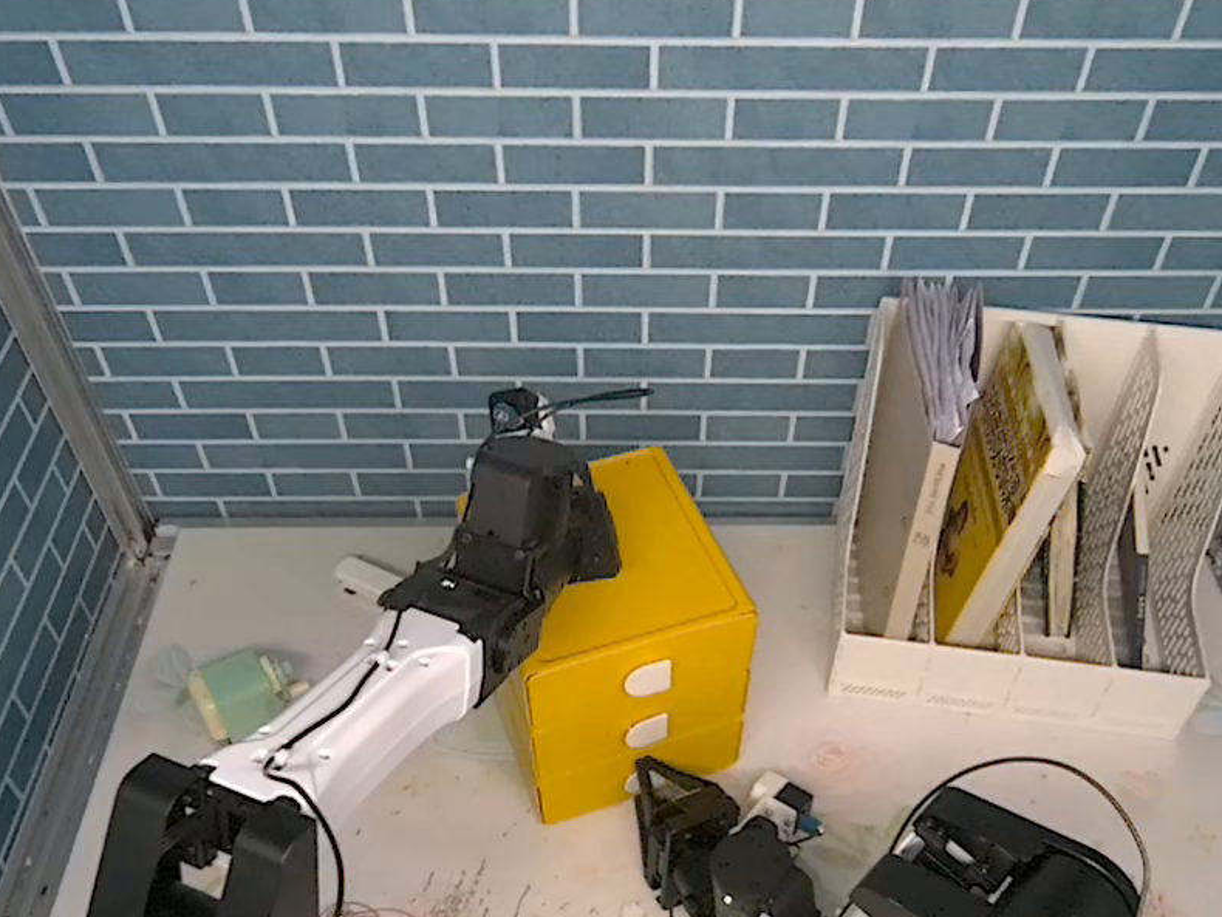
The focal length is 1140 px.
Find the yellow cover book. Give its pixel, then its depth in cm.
(1018, 453), 97.9 cm
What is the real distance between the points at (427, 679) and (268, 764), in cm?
11.0
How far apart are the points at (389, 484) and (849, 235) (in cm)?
54.9
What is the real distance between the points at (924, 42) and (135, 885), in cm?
81.9
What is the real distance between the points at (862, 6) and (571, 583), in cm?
49.0
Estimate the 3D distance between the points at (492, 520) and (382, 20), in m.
0.437
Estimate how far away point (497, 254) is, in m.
1.029
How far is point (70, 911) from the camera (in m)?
0.957
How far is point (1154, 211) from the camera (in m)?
0.998
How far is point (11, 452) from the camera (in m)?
1.041
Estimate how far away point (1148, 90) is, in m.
0.916
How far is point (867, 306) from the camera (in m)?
1.060
